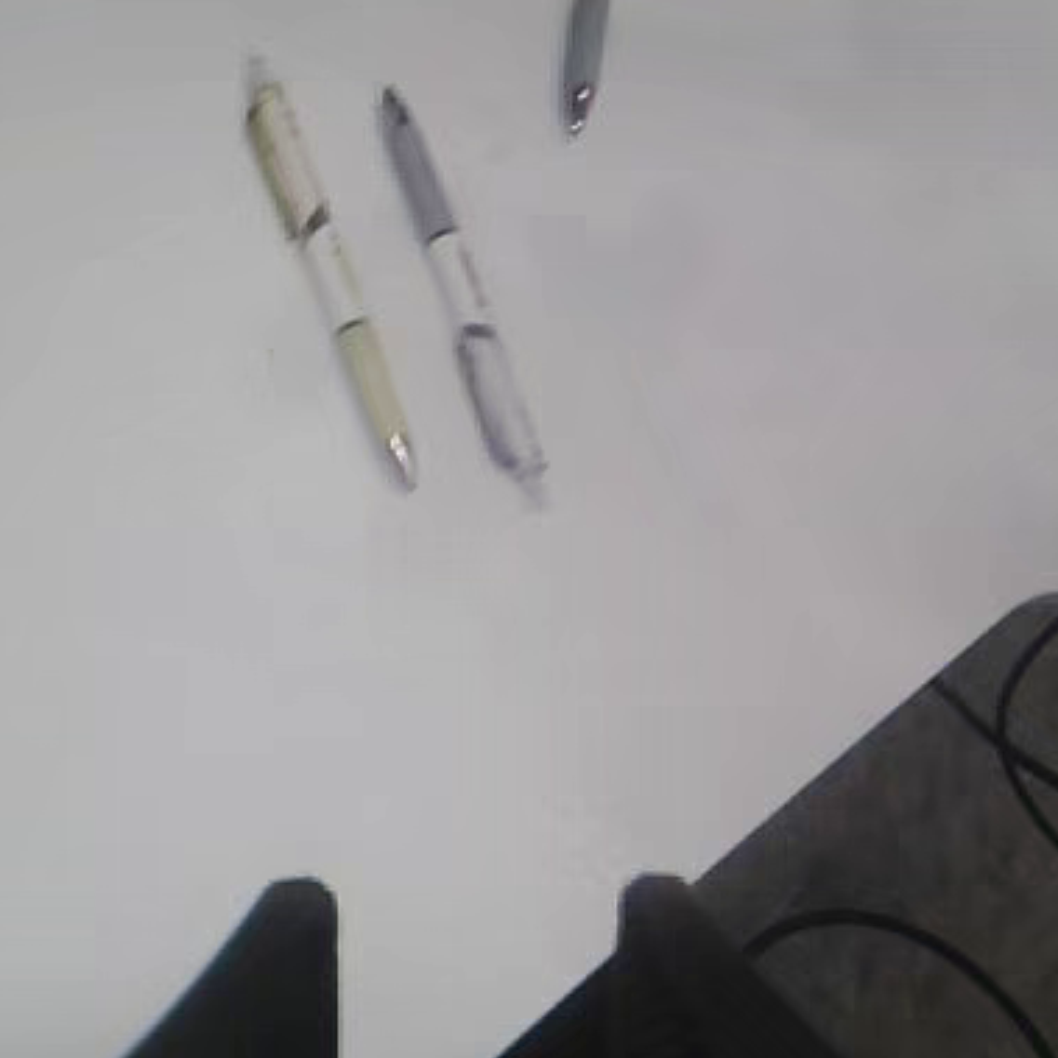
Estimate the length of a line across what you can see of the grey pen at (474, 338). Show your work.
True span ~ 14.0 cm
Opposite edges: (385, 93), (529, 489)
Span in the image = sqrt((529 - 385)**2 + (489 - 93)**2) = 421 px
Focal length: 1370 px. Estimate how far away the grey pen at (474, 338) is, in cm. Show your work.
Distance from the camera = focal length * true span / span in the image = 1370 * 14.0 / 421 = 45.6 cm
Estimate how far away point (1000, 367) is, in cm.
51.5
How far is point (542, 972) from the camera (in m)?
0.404
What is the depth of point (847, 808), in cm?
125.0
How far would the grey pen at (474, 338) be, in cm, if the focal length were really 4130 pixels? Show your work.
Distance from the camera = focal length * true span / span in the image = 4130 * 14.0 / 421 = 137.3 cm
